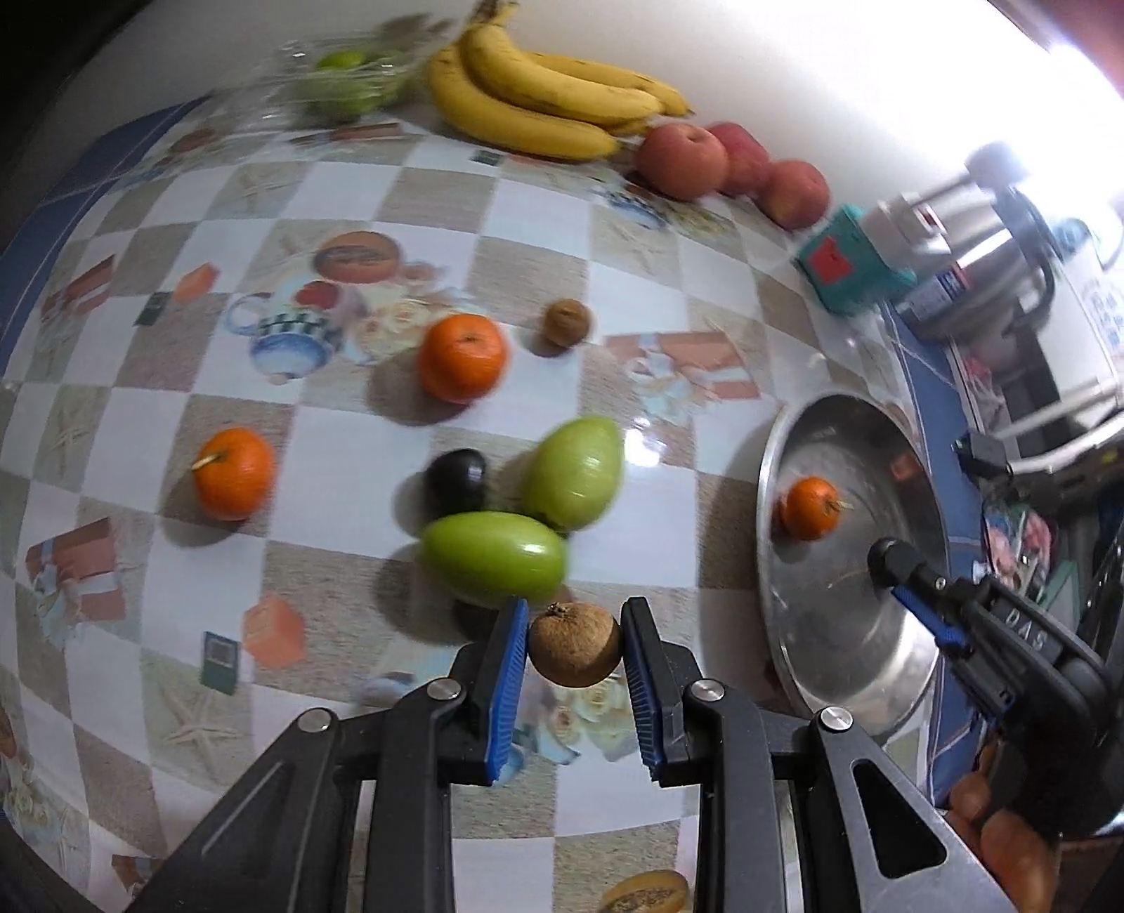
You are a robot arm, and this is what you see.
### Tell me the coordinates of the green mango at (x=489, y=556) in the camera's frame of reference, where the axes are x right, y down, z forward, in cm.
(-2.7, 2.1, 14.6)

